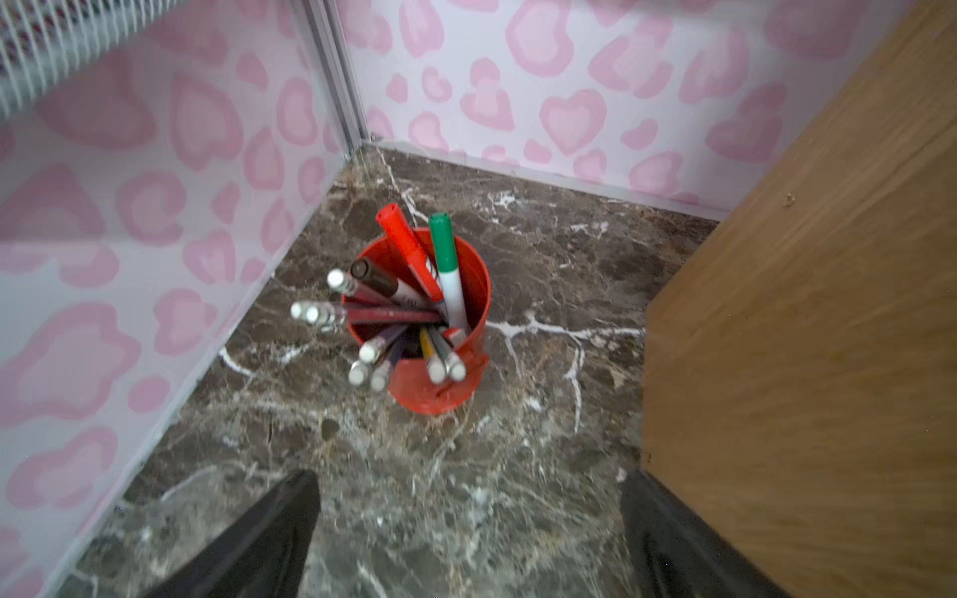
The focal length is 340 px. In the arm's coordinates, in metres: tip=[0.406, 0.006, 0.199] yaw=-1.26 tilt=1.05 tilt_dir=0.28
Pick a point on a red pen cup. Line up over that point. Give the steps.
Red pen cup: at (423, 397)
Spot straight below the gripper: (455, 514)
Offset right in the picture: about -0.025 m
Offset up in the picture: about 0.067 m
Picture right, in the arm's axes = (cos(yaw), sin(yaw)) = (cos(-1.26), sin(-1.26)) = (0.306, -0.952)
Picture up, in the arm's axes = (-sin(yaw), cos(yaw)) = (0.952, 0.306)
Move = offset right * picture right + offset up * picture up = -0.025 * (0.306, -0.952) + 0.067 * (0.952, 0.306) = (0.056, 0.044) m
Target = tip + move = (0.406, 0.006) + (0.056, 0.044) = (0.462, 0.050) m
Length of the move = sqrt(0.056^2 + 0.044^2) = 0.071 m
Lined up to begin with (within 0.02 m)? 0.071 >= 0.02, so no
